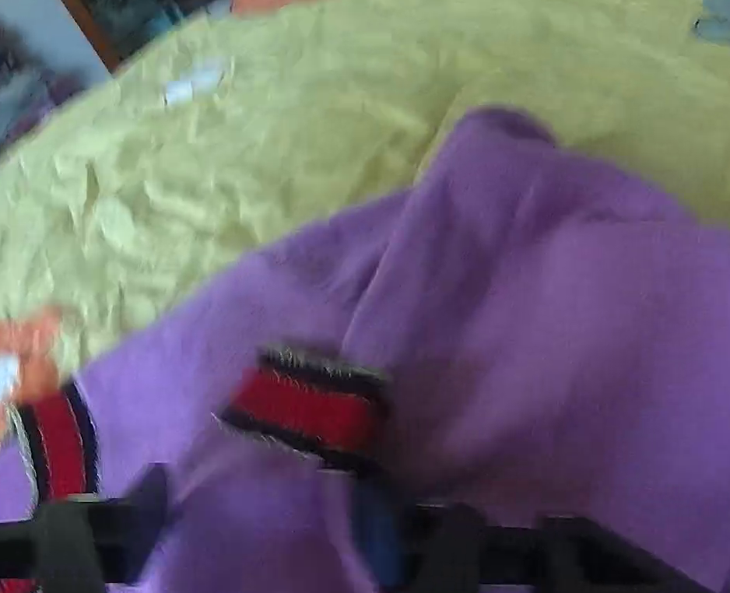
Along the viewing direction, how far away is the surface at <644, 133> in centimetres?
Around 18.0 cm

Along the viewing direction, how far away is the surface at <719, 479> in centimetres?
Around 10.1 cm

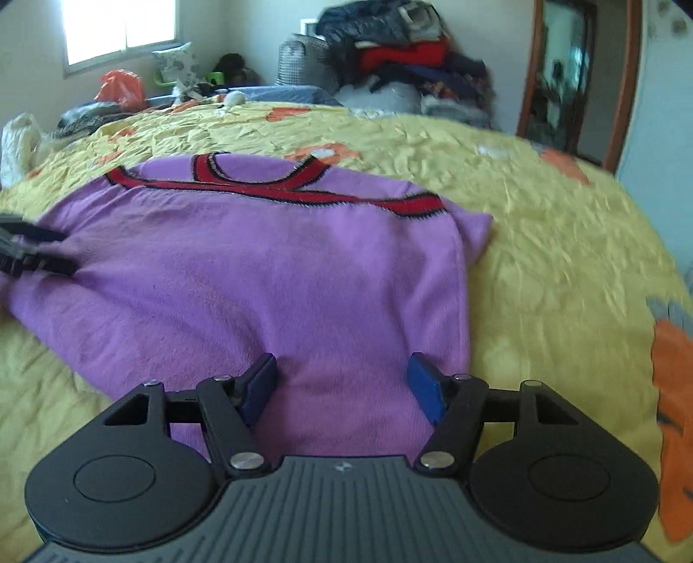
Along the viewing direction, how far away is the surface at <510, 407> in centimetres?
Around 8.2 cm

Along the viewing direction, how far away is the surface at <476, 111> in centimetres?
Around 167.1 cm

